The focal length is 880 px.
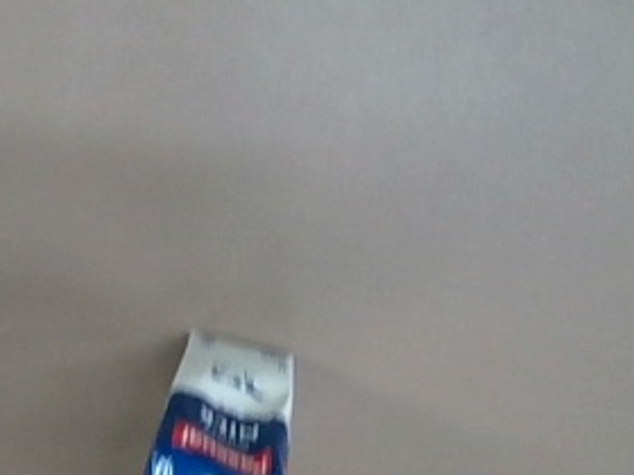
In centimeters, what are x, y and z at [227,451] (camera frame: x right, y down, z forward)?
(-4.8, 11.4, 46.2)

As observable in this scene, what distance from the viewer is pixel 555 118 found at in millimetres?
606

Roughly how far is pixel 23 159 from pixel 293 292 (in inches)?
8.20

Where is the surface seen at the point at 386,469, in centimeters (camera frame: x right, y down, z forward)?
(4.9, 16.9, 64.1)

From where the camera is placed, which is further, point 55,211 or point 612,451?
point 612,451

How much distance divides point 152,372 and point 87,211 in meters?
0.124

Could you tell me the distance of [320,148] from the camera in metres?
0.599

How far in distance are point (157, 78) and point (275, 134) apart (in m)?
0.088

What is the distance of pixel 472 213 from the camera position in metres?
0.613

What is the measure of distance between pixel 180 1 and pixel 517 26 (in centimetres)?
22.0

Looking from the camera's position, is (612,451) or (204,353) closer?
(204,353)

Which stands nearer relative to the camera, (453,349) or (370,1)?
(370,1)

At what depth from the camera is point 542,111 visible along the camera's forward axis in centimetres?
60.5

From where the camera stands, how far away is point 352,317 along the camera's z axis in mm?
620

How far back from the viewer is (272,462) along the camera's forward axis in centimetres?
46.1

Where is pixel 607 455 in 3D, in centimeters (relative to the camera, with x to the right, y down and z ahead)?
(20.5, 15.7, 64.9)

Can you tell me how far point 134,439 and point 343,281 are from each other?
0.625 ft

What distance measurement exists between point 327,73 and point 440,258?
14.8 centimetres

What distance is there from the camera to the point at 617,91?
1.988 ft

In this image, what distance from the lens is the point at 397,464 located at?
0.641 meters

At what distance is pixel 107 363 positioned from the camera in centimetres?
61.4
